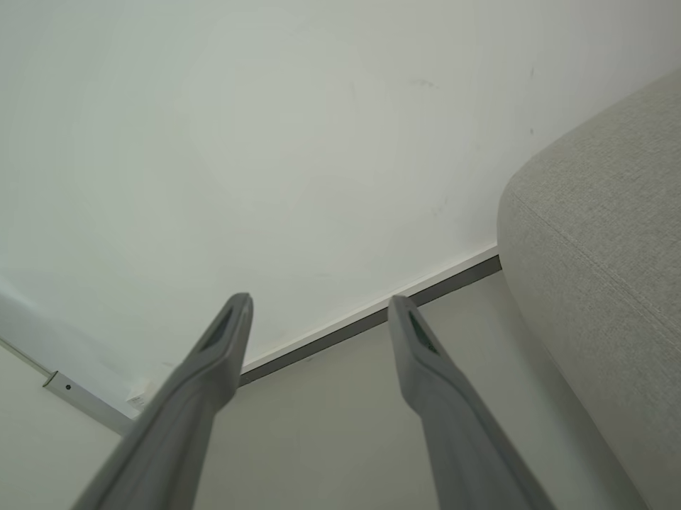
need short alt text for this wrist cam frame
Open gripper facing a blank wall

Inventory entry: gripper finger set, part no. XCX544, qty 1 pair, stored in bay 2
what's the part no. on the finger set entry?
XCX544

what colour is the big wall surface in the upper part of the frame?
white

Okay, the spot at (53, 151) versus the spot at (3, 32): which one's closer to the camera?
the spot at (3, 32)

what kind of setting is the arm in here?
It's indoors, next to a plain wall with a strip running along its base.

